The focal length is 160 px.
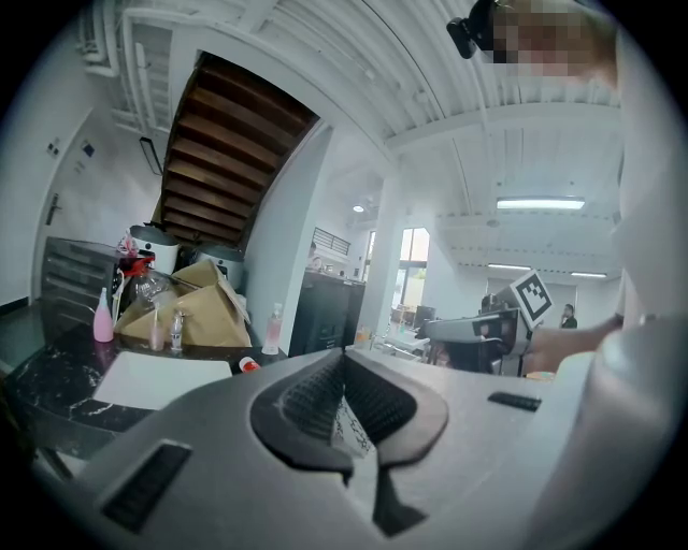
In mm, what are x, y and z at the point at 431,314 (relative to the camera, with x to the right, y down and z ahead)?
(3007, 1441, 4873)

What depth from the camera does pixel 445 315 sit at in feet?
16.877

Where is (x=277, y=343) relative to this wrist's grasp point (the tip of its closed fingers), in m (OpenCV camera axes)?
(-0.325, 0.310, 0.633)

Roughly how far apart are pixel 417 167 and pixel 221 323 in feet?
8.411

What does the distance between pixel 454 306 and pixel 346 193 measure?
5.348 metres

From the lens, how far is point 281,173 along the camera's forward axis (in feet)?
6.892

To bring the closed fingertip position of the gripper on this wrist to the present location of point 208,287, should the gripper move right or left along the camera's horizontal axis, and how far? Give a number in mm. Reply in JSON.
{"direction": "left", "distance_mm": 559}

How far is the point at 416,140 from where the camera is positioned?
1.224m

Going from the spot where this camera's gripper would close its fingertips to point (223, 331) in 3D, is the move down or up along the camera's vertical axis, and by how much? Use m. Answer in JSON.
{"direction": "down", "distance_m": 0.229}

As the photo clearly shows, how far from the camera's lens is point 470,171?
1.555m

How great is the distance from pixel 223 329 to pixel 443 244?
4.397 meters

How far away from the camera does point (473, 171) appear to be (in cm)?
153.4

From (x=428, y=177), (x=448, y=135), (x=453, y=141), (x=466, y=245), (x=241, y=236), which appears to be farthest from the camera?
(x=466, y=245)

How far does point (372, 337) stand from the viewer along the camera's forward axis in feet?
4.182

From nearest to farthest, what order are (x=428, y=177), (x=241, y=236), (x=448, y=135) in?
(x=448, y=135) → (x=428, y=177) → (x=241, y=236)

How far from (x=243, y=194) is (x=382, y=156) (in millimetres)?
1719

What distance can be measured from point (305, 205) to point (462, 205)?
8.609 ft

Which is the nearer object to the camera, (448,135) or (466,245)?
(448,135)

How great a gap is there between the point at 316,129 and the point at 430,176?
162.5 centimetres

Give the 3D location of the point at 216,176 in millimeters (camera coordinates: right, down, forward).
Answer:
(-1485, -1130, 1486)

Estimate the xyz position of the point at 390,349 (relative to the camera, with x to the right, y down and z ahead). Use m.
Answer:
(0.453, 0.720, 1.357)

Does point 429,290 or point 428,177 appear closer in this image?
point 428,177

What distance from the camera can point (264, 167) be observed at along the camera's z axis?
1595 mm

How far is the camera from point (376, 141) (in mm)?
1346

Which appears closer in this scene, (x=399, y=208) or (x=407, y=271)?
(x=399, y=208)

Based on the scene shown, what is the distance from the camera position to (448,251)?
4.088 metres

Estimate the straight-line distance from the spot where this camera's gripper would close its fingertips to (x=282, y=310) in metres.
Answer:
1.095
